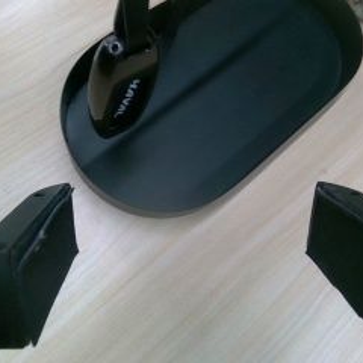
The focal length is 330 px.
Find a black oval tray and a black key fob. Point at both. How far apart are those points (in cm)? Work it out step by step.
Black oval tray: at (233, 112), depth ≈ 28.7 cm
Black key fob: at (120, 94), depth ≈ 20.0 cm
Difference across the image ≈ 8.9 cm
Depth difference = 28.7 − 20.0 = 8.7 cm
Total distance = √(difference across the image² + depth difference²) = √(8.9² + 8.7²) = 12.4 cm
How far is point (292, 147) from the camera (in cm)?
28.8
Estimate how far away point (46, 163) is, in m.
0.251
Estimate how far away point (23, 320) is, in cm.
6.8
